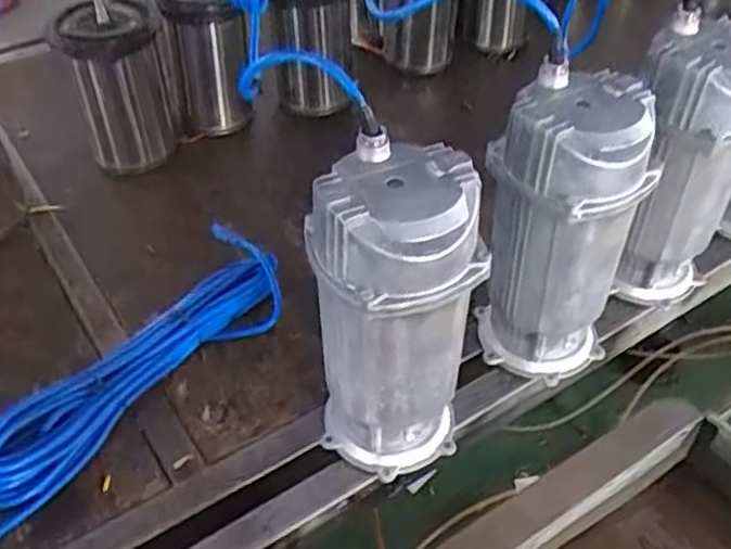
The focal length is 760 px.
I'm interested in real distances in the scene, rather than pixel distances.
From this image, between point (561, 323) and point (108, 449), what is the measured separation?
1.496 feet

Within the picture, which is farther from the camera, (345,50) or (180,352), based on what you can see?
(345,50)

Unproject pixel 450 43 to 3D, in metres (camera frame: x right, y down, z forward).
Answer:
(0.141, -0.381, 1.253)

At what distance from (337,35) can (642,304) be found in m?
0.59

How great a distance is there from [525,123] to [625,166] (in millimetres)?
91

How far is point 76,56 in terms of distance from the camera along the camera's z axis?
93.9 centimetres

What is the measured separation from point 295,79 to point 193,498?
25.91 inches

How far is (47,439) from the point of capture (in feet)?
2.31

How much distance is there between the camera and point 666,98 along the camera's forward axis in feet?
2.33

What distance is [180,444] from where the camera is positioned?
74.0 cm

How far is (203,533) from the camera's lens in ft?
2.25

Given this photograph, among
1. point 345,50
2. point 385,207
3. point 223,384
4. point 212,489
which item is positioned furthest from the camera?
point 345,50

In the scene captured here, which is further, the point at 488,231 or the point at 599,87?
the point at 488,231

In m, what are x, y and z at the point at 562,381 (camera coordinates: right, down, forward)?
(0.212, 0.115, 0.815)

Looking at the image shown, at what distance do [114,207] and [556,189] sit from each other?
2.024ft

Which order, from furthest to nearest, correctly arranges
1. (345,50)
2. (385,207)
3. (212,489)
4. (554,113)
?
1. (345,50)
2. (212,489)
3. (554,113)
4. (385,207)

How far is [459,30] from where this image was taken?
1.25 metres

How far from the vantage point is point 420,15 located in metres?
1.19

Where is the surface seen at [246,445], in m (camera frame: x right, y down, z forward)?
(-0.117, 0.168, 0.746)

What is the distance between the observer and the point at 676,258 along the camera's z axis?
830mm

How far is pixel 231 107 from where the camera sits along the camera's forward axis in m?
1.17

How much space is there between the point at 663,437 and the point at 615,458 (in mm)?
61

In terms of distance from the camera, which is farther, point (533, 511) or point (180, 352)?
point (180, 352)
